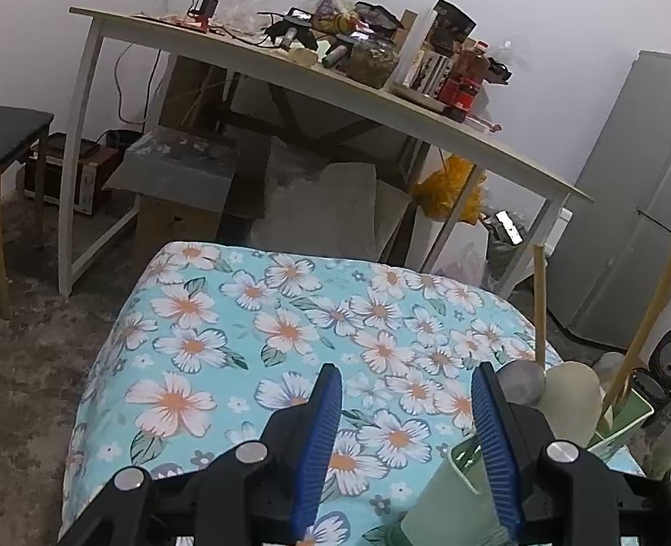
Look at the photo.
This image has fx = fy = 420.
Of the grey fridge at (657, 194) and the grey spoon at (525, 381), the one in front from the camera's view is the grey spoon.
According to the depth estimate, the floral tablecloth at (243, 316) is 42.3 cm from the camera.
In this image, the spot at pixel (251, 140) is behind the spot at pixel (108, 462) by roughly 146.1 cm.
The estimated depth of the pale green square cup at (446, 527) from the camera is 21.3 cm.
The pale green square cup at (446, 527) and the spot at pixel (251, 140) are 170.0 cm apart.
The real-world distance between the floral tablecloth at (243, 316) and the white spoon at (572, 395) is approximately 31.8 cm.
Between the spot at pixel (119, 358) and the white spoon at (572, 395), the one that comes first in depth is the white spoon at (572, 395).
